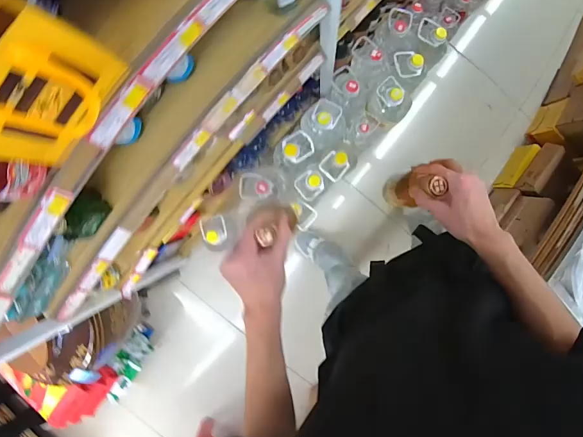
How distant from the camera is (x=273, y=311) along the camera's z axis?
0.539 metres

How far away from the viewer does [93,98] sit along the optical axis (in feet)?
1.159

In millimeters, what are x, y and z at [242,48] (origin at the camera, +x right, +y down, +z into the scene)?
(-85, -308, 659)

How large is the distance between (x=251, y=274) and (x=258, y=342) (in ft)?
0.323

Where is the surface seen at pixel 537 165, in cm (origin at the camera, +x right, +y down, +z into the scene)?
(92.3, -20.5, 125.4)

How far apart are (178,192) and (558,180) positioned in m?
1.226

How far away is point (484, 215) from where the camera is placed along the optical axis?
1.634 ft

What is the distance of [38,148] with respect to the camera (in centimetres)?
33.9

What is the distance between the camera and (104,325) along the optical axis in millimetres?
982

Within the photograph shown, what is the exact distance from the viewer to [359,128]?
140.7 cm

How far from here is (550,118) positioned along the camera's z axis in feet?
4.351

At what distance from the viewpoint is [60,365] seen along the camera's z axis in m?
0.884

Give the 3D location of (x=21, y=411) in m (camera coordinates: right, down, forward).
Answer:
(-1.494, 1.073, 1.614)

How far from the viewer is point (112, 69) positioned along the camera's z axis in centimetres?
35.9

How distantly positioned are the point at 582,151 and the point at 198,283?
5.158 feet
